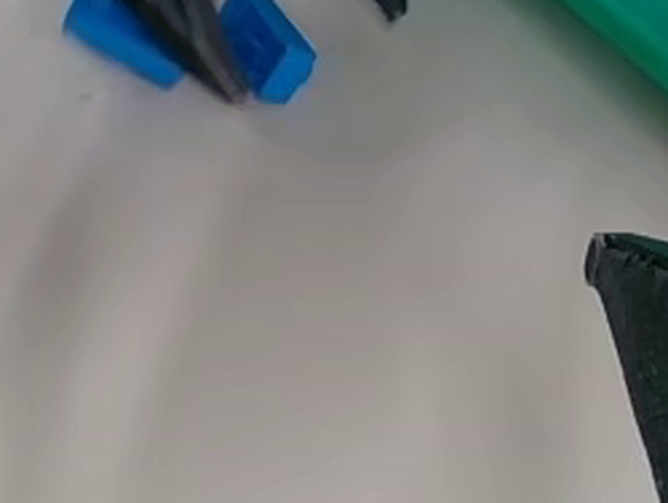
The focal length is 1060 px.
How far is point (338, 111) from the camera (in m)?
0.25
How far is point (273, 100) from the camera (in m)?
0.25
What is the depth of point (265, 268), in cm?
22.2
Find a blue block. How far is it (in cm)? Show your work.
Pixel: (273, 57)
Edges: (239, 62), (289, 22)
Apparent size = √((289 − 239)² + (62 − 22)²) = 64 px
Real size ≈ 1.5 cm
Depth = focal length × real size / apparent size = 1060 × 1.5 / 64 = 24.8 cm
